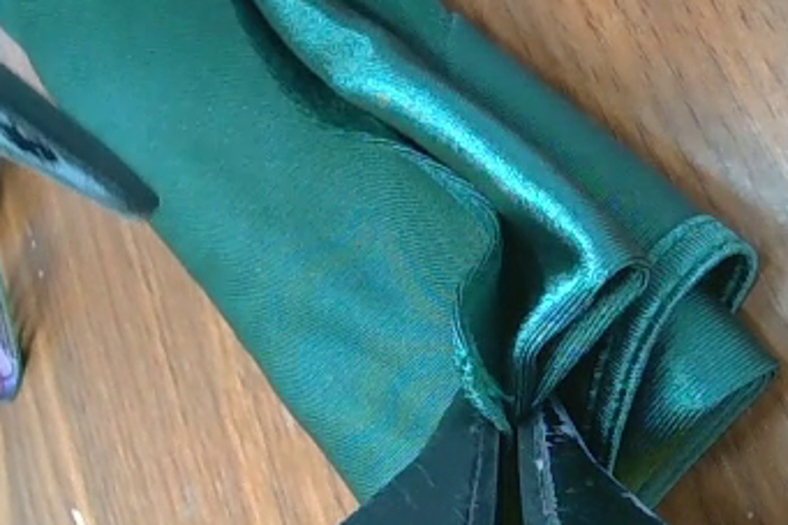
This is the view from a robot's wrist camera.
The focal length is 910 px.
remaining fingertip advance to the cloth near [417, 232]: 2.9 centimetres
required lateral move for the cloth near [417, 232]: left
